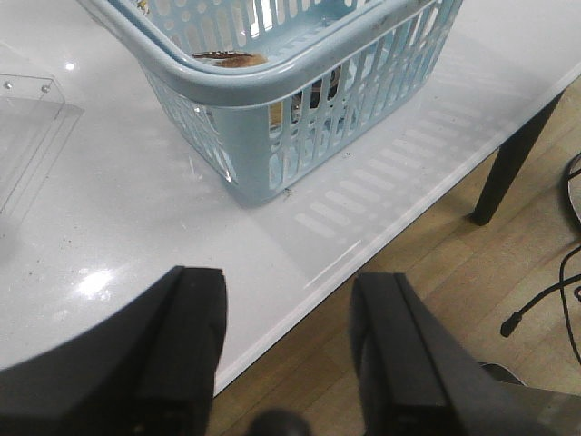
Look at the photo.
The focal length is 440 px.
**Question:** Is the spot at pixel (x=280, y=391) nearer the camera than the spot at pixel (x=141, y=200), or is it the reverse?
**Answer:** The spot at pixel (x=141, y=200)

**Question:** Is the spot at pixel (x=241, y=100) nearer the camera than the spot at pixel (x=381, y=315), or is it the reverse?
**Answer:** The spot at pixel (x=381, y=315)

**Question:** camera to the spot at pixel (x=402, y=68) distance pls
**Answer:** Around 41.1 centimetres

